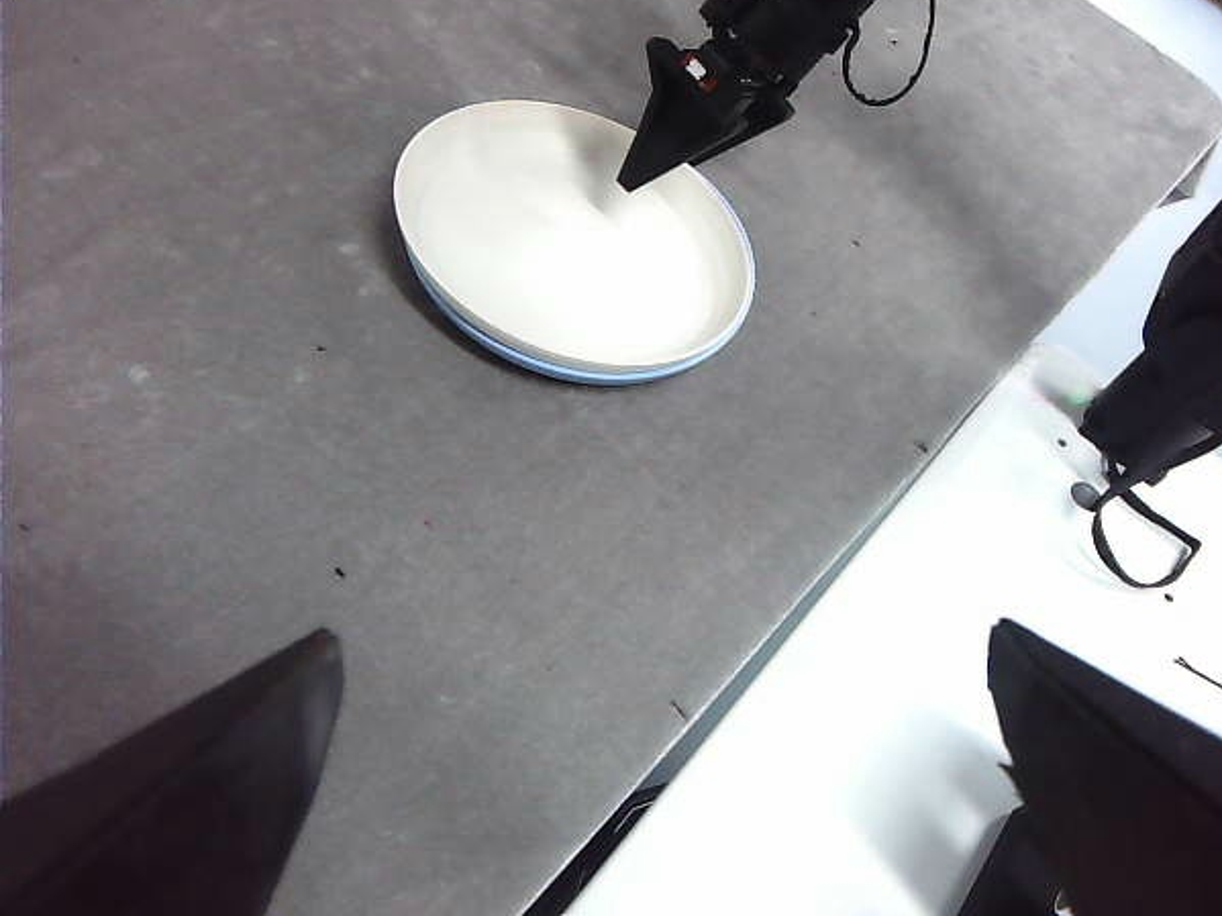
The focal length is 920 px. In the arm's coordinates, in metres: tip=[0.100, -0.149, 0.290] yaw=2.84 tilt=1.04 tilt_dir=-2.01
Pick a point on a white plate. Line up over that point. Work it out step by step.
White plate: at (586, 274)
Spot straight below the gripper: below the picture
Gap right in the picture ≈ 0.009 m
Gap up in the picture ≈ 0.340 m
Picture right, in the arm's axes = (cos(yaw), sin(yaw)) = (cos(2.84), sin(2.84)) = (-0.955, 0.297)
Picture up, in the arm's axes = (-sin(yaw), cos(yaw)) = (-0.297, -0.955)
Move = gap right × picture right + gap up × picture up = 0.009 × (-0.955, 0.297) + 0.340 × (-0.297, -0.955) = (-0.110, -0.322) m
Goal = tip + move = (0.100, -0.149) + (-0.110, -0.322) = (-0.010, -0.471) m
Length of the move = √((-0.110)² + (-0.322)²) = 0.340 m
Lined up already (within 0.02 m)? 0.340 ≥ 0.02, so no
